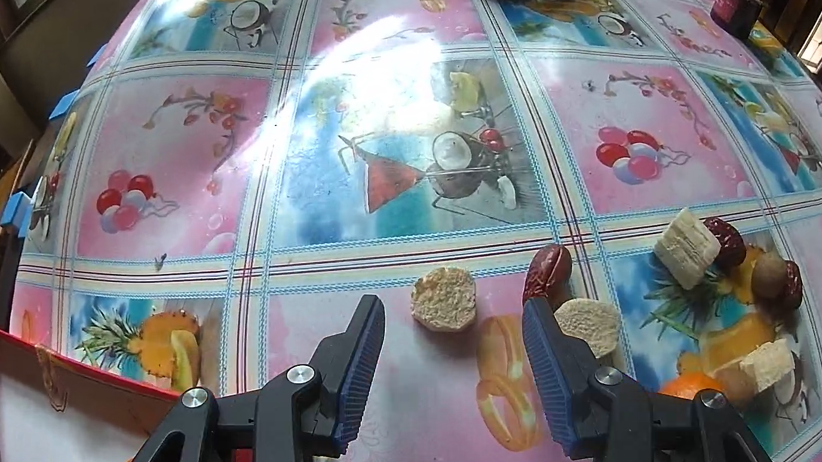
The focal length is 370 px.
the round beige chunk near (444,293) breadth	2 cm.
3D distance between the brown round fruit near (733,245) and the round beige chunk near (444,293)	14 cm.
